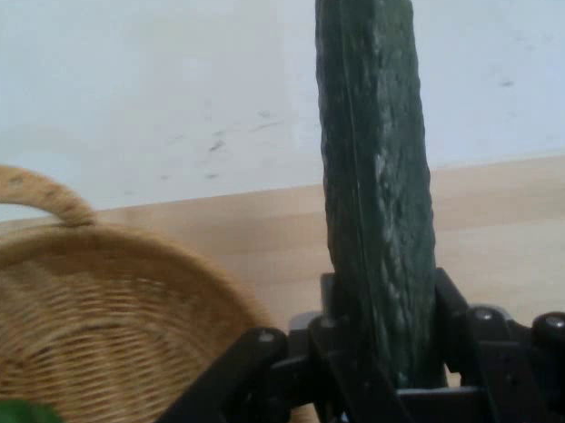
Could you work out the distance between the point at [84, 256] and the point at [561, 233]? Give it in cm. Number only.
31.6
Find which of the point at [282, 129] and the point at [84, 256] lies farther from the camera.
point at [282, 129]
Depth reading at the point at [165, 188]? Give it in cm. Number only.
41.2
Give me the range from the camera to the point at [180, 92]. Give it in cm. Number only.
43.7
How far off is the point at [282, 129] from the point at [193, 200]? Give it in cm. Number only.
9.0
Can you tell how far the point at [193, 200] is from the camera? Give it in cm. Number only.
39.6
